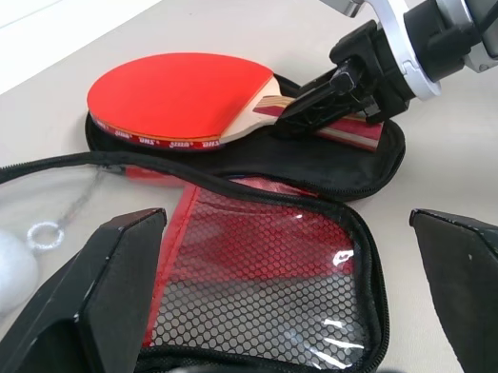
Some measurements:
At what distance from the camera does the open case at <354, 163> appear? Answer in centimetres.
~26.5 cm

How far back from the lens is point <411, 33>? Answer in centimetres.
~21.6 cm

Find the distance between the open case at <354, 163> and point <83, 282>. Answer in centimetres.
~22.8 cm

